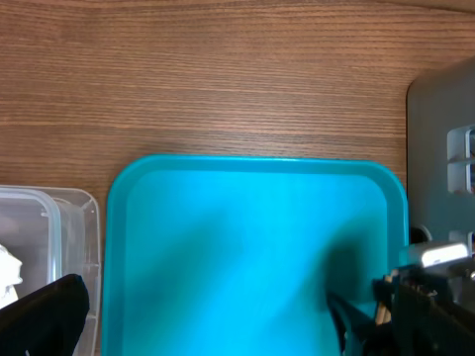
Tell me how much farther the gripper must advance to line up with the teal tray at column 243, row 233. Approximately 19.4 cm.
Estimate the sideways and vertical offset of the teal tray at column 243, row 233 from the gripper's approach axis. Right by 0.3 cm, then down by 11.9 cm.
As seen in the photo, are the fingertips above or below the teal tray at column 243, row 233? Below.
